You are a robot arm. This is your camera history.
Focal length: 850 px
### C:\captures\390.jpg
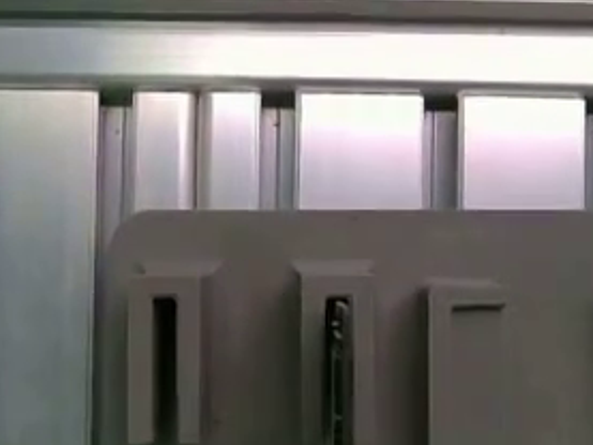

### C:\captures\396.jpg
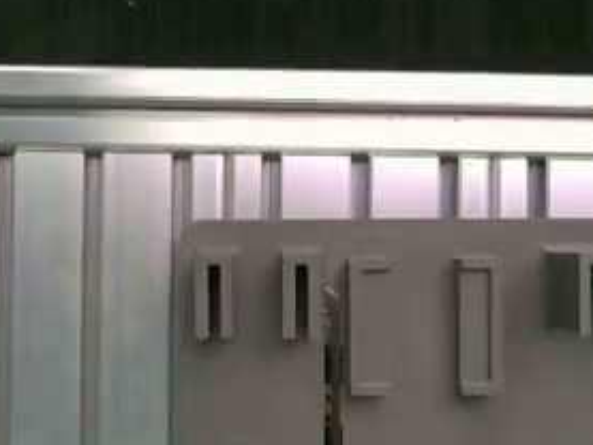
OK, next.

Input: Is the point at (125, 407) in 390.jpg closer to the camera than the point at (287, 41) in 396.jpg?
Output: yep
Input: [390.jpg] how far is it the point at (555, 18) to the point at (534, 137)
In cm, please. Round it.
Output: 3 centimeters
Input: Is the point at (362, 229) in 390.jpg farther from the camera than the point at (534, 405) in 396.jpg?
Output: nope
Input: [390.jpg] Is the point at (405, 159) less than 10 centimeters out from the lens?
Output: nope
